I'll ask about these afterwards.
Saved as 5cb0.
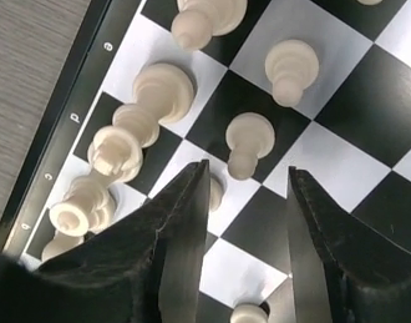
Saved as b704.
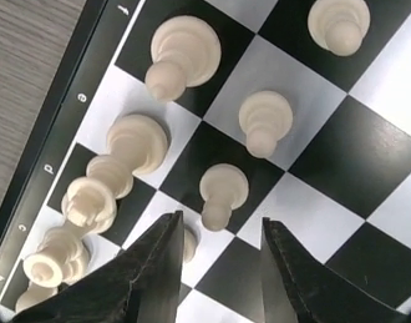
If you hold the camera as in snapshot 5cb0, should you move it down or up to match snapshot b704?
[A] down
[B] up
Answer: B
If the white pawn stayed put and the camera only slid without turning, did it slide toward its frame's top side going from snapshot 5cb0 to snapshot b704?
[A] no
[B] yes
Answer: B
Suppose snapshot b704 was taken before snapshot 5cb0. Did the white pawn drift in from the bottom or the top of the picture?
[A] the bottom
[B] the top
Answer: A
